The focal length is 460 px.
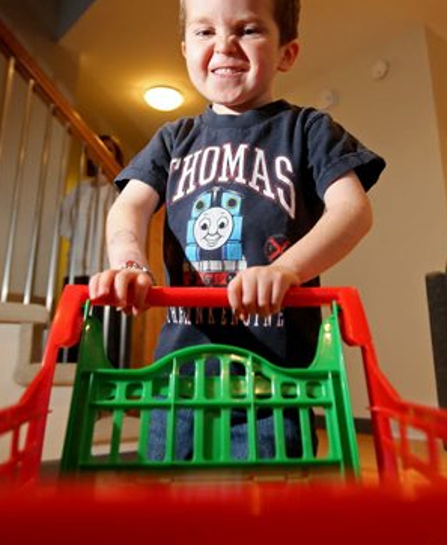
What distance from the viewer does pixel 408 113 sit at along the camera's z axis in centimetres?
264

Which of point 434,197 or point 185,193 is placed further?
point 434,197

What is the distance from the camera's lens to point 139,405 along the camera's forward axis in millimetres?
387

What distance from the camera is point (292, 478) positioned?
40 centimetres

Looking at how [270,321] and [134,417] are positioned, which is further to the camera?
[134,417]

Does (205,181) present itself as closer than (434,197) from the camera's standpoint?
Yes

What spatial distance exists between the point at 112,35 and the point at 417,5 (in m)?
1.80

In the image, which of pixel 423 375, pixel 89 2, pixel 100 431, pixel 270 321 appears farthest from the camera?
pixel 89 2

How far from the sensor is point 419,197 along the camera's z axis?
8.19 ft

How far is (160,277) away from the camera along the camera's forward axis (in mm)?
2173

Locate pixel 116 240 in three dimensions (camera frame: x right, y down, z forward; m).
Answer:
(-0.14, -0.04, 0.62)

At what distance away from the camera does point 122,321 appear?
89.1 inches

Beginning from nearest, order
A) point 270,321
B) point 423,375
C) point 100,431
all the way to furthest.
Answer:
1. point 270,321
2. point 100,431
3. point 423,375

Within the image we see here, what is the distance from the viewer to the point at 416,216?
8.17ft

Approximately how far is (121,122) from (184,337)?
12.6 feet

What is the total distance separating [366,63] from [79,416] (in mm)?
3036

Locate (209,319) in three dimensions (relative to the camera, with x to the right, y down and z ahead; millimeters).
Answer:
(-17, 63, 591)

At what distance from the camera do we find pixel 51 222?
2.92 metres

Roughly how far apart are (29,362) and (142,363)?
0.61 meters

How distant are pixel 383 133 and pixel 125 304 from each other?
103 inches

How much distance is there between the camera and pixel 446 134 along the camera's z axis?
8.34 feet

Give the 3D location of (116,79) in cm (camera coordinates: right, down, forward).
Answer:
(-76, -135, 353)

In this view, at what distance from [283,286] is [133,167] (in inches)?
15.6
